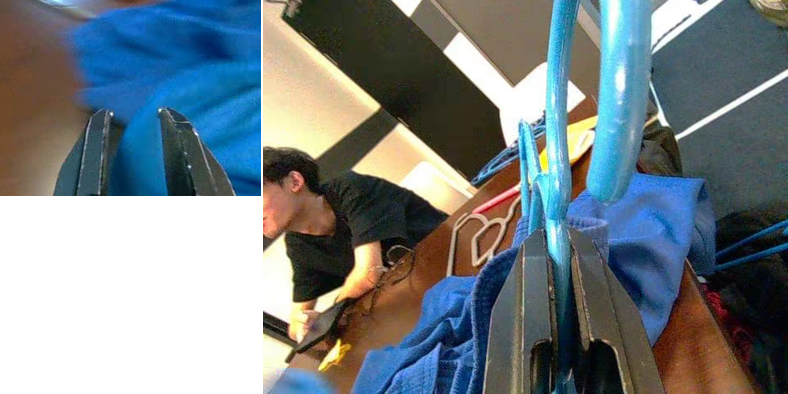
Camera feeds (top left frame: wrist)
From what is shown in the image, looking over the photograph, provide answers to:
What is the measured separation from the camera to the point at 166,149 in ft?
0.312

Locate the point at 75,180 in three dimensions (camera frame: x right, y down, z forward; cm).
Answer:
(-1.5, 2.2, 7.1)

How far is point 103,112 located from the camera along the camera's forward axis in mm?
99

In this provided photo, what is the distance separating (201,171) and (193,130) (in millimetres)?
18

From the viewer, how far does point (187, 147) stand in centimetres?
8.1

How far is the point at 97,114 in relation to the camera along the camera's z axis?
9.9 cm

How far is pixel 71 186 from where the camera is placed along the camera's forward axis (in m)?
0.069

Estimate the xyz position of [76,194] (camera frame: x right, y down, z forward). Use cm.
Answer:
(-1.4, 2.4, 6.7)

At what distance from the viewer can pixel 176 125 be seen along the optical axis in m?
0.091

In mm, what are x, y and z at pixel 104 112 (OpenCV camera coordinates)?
(-10, 5, 99)

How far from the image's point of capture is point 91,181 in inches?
2.73

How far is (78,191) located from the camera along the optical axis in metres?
0.067

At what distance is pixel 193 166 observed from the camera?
7.5 cm

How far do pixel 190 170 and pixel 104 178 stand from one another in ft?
0.078
